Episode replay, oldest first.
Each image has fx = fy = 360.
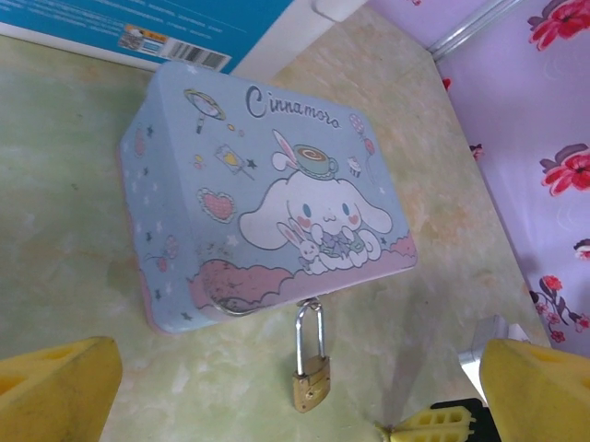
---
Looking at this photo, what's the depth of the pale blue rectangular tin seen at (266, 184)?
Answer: 189 millimetres
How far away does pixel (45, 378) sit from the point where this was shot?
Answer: 68 millimetres
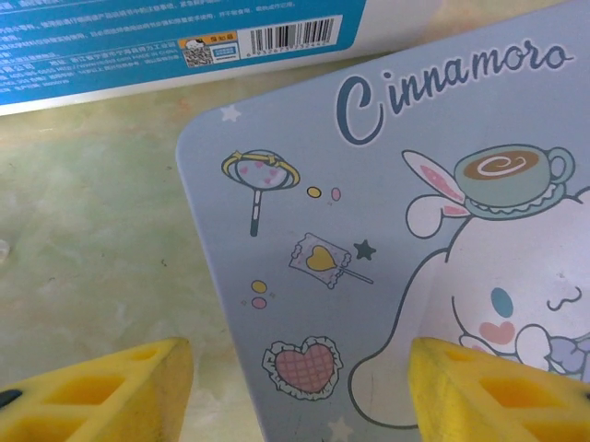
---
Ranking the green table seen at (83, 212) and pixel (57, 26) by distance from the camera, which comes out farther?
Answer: The green table seen at (83, 212)
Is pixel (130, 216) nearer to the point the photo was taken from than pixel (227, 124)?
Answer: No
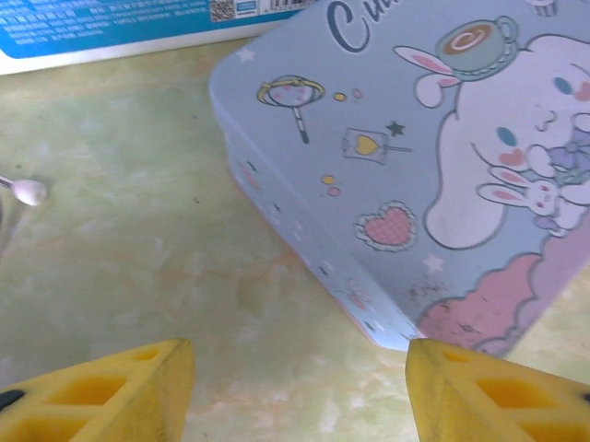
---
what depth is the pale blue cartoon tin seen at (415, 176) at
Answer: 117 millimetres
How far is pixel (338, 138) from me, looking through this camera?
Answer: 118 millimetres
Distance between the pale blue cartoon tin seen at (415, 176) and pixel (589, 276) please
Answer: 149 millimetres
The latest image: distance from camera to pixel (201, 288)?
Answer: 172 millimetres
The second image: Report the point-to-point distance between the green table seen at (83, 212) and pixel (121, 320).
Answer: 57 millimetres
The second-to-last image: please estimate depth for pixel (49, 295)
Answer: 166 millimetres
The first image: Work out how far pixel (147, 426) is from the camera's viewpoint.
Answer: 177 millimetres
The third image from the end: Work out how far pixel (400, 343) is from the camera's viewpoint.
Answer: 332 millimetres
